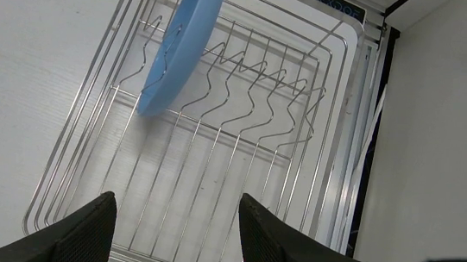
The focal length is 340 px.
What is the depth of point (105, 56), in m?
0.48
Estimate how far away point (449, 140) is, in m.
0.46
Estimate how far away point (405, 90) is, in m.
0.58
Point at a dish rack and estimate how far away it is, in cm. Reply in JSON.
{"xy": [253, 123], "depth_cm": 51.2}
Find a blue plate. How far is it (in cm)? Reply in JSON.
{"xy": [187, 34], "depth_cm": 30.3}
